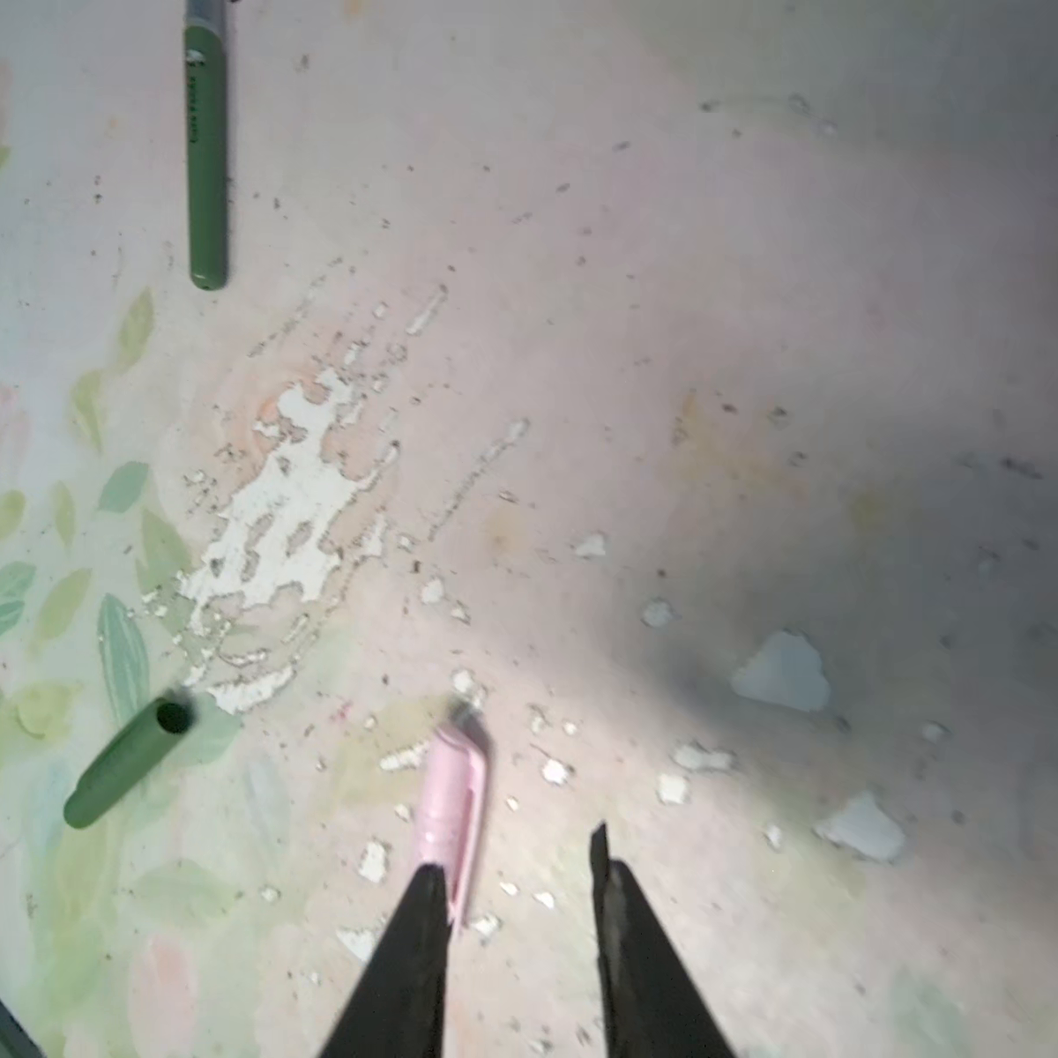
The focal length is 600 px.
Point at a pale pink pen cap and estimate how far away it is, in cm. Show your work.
Pixel: (455, 769)
Edges: (415, 819), (479, 830)
Size in the image = √((479 − 415)² + (830 − 819)²) = 65 px
Actual size ≈ 1.8 cm
Depth = focal length × actual size / size in the image = 600 × 1.8 / 65 = 16.6 cm
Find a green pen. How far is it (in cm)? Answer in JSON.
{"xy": [202, 34], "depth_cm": 20.1}
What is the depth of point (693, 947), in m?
0.146
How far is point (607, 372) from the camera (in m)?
0.158
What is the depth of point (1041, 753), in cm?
12.4
